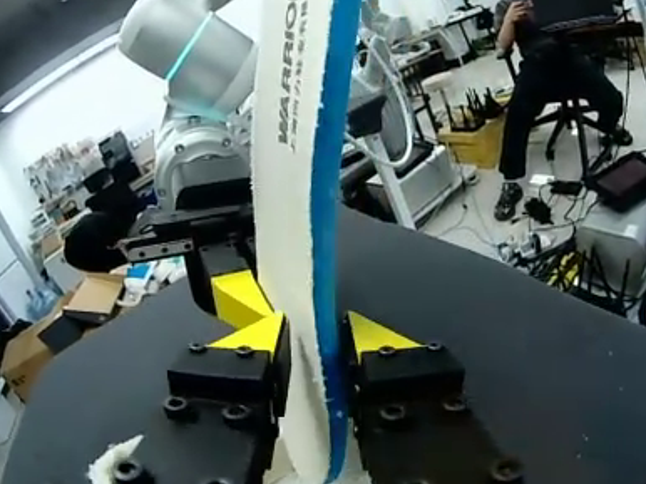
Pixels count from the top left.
1. Estimate the camera's range to the insole @ x=312, y=96. Answer in a sentence.
The insole @ x=312, y=96 sits 3.0 in from the camera.
2. how far away is the insole @ x=312, y=96 from the spot at pixel x=578, y=198
Answer in a sentence.
Measured in 3D, the distance from the spot at pixel x=578, y=198 to the insole @ x=312, y=96 is 69.3 in.
3. i need the depth for the spot at pixel x=439, y=41
Answer in a sentence.
From the viewpoint of this photo, the spot at pixel x=439, y=41 is 183.7 in away.
